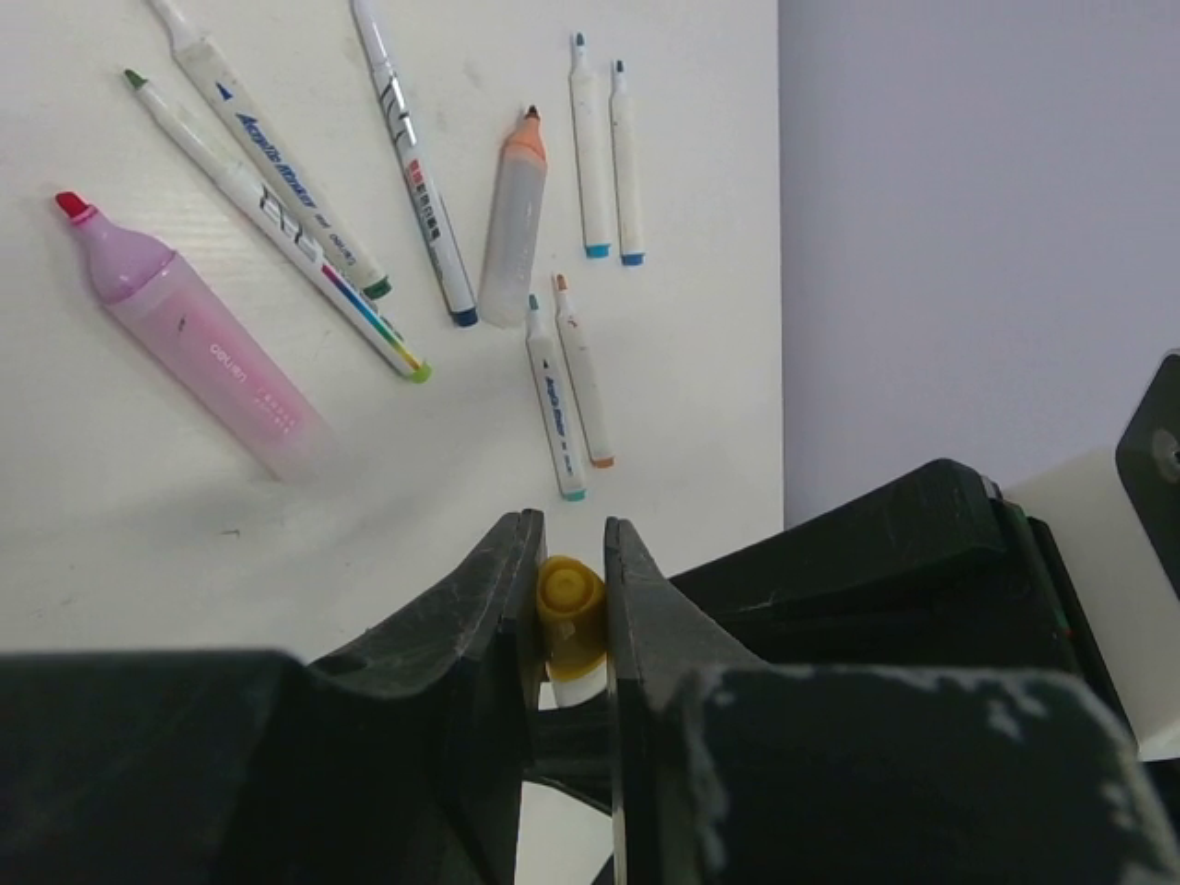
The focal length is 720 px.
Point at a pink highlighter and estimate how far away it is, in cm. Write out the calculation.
Position in the image: (144, 284)
Opposite edges: (57, 195), (317, 456)
Apparent size = sqrt((317 - 57)^2 + (456 - 195)^2) = 368 px
Physical size: about 9.9 cm
Depth = focal length * physical size / apparent size = 720 * 9.9 / 368 = 19.4 cm
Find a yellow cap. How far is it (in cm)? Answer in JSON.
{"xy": [572, 594], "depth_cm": 12.1}
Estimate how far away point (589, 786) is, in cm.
16.8
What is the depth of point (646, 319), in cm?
45.8
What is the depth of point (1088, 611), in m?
0.143
